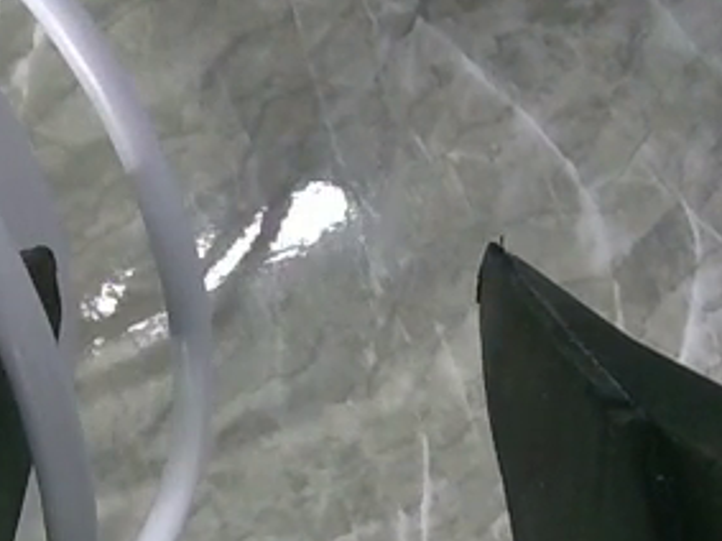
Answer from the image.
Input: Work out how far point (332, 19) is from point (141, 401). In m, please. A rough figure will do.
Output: around 0.10 meters
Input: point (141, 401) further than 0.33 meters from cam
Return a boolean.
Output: false
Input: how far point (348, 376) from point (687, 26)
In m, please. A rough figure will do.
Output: around 0.10 meters
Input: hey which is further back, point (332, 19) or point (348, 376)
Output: point (348, 376)
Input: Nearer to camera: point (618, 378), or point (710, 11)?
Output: point (618, 378)
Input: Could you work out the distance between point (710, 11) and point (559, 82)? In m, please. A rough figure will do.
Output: around 0.03 meters
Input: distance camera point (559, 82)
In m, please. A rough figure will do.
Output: around 0.19 meters
